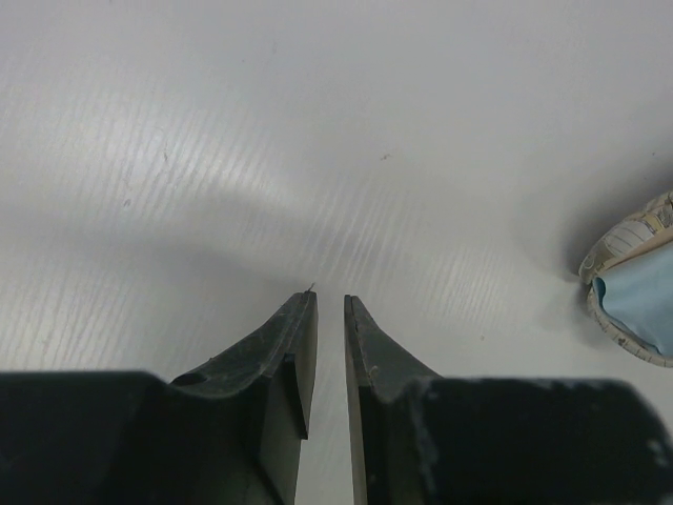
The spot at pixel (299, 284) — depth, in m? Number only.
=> 0.193
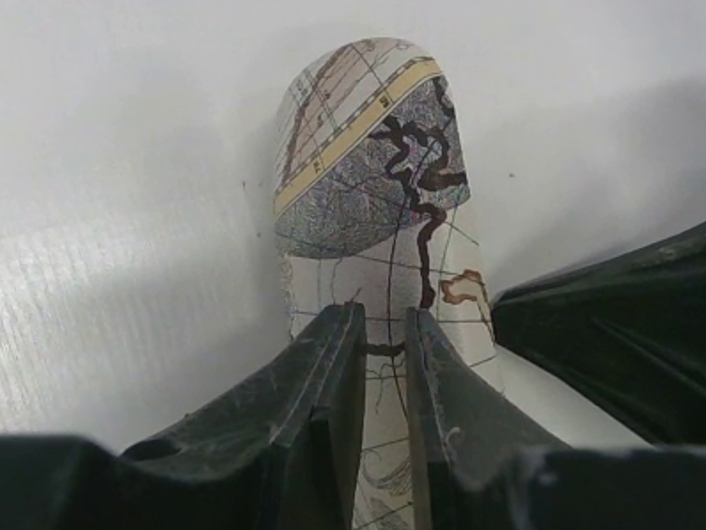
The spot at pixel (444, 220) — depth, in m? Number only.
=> 0.146
